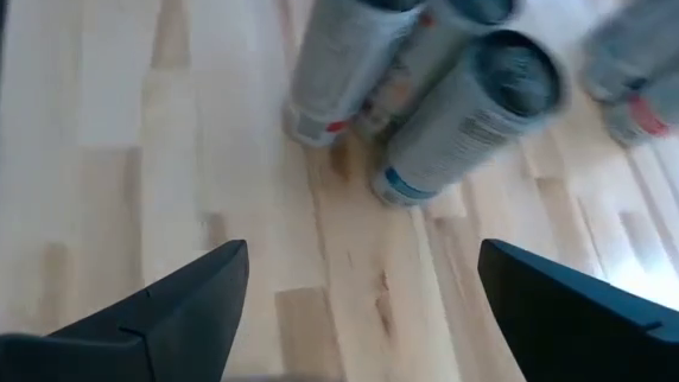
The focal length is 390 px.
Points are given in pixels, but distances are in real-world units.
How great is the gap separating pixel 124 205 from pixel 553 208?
0.377 meters

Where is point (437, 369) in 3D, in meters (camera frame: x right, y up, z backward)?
(0.074, -0.136, -0.293)

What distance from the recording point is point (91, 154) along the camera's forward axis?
0.272m

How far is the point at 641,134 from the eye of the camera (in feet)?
1.334

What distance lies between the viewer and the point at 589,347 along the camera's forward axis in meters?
0.068

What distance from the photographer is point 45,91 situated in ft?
0.909

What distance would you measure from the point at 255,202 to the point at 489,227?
8.20 inches

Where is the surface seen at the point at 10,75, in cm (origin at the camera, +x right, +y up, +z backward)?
(-24.3, 8.5, -27.4)

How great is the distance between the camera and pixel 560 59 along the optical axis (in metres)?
0.452

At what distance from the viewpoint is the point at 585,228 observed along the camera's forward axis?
0.378 m

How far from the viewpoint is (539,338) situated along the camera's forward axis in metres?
0.081

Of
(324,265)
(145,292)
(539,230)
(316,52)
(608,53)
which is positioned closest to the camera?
(145,292)

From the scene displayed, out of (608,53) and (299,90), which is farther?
(608,53)

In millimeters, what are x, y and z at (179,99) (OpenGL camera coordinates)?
(-129, 74, -305)

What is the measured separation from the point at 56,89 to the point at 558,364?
0.345 metres

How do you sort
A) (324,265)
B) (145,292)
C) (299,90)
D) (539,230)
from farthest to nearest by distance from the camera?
(539,230)
(324,265)
(299,90)
(145,292)

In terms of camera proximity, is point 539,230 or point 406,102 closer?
point 406,102

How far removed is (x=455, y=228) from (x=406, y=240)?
0.161 ft

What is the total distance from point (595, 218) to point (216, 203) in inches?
14.27

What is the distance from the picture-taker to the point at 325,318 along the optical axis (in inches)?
11.08

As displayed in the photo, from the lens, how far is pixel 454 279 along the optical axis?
0.321 meters

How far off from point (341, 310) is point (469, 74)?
0.186m
